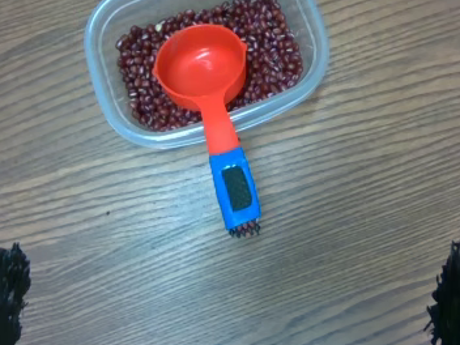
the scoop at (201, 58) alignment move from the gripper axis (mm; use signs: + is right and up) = (-28, -22)
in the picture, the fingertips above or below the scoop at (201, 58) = below
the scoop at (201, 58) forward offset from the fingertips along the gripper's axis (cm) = 23.9
